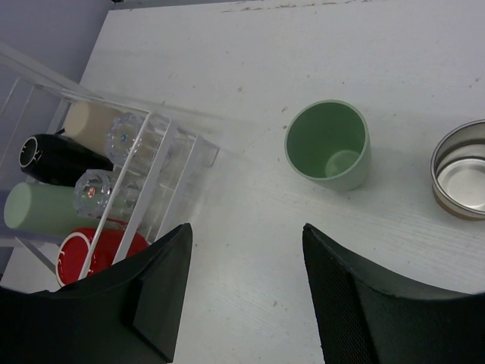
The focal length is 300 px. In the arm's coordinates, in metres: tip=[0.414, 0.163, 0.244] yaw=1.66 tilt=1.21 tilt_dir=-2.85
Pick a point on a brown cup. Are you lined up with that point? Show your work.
Brown cup: at (462, 171)
Spot straight below the gripper: (342, 250)
Gap right in the image ≈ 0.130 m
Gap up in the image ≈ 0.076 m
Image right, in the arm's axes = (cos(yaw), sin(yaw)) = (cos(1.66), sin(1.66)) = (-0.089, 0.996)
Image up, in the arm's axes = (-sin(yaw), cos(yaw)) = (-0.996, -0.089)
Move = gap right × image right + gap up × image up = 0.130 × (-0.089, 0.996) + 0.076 × (-0.996, -0.089) = (-0.087, 0.123) m
Goal = tip + move = (0.414, 0.163) + (-0.087, 0.123) = (0.327, 0.286) m
Distance to move = √((-0.087)² + 0.123²) = 0.151 m
Lined up (within 0.02 m)? 0.151 ≥ 0.02, so no
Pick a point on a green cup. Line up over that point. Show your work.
Green cup: at (328, 144)
Spot straight below the gripper: (342, 250)
Gap right in the image ≈ 0.002 m
Gap up in the image ≈ 0.119 m
Image right, in the arm's axes = (cos(yaw), sin(yaw)) = (cos(1.66), sin(1.66)) = (-0.089, 0.996)
Image up, in the arm's axes = (-sin(yaw), cos(yaw)) = (-0.996, -0.089)
Move = gap right × image right + gap up × image up = 0.002 × (-0.089, 0.996) + 0.119 × (-0.996, -0.089) = (-0.119, -0.009) m
Goal = tip + move = (0.414, 0.163) + (-0.119, -0.009) = (0.295, 0.154) m
Distance to move = √((-0.119)² + (-0.009)²) = 0.119 m
Already lined up (within 0.02 m)? 0.119 ≥ 0.02, so no
